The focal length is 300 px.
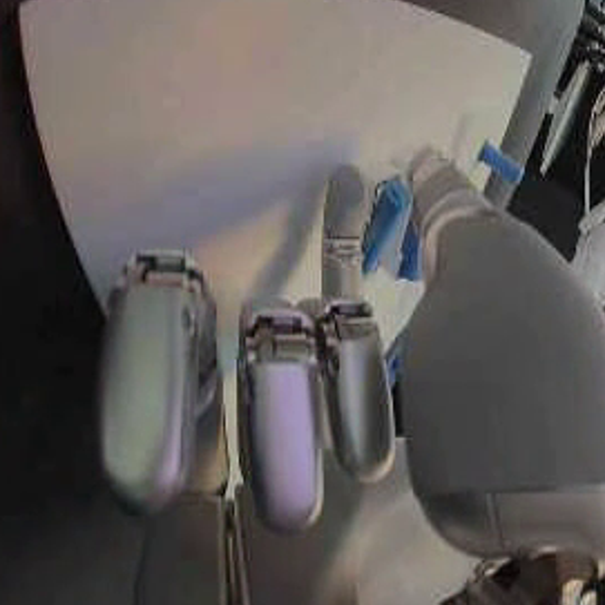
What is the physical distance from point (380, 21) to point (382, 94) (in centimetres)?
2.9

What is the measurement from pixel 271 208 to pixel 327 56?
0.165 feet

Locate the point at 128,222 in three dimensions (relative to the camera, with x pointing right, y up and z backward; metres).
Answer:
(-0.052, 0.017, -0.082)

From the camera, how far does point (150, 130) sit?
0.073 meters

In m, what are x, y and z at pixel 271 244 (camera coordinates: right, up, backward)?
(-0.013, 0.019, -0.127)

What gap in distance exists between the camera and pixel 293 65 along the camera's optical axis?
0.290ft

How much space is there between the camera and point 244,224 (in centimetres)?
11.2

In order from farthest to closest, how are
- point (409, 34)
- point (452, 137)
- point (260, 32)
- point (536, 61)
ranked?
point (536, 61)
point (452, 137)
point (409, 34)
point (260, 32)

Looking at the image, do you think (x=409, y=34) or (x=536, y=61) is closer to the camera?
(x=409, y=34)

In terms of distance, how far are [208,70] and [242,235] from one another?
50mm

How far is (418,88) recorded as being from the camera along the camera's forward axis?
13.3 cm

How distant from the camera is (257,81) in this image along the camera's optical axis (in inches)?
3.32

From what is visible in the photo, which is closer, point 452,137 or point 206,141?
point 206,141

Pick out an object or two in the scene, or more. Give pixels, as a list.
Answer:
- slim bar [389, 224]

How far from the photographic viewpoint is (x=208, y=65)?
0.073m

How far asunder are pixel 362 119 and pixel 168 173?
3.29 inches

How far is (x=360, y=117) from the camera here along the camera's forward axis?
12.0 cm

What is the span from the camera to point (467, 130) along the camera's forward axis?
7.75 inches
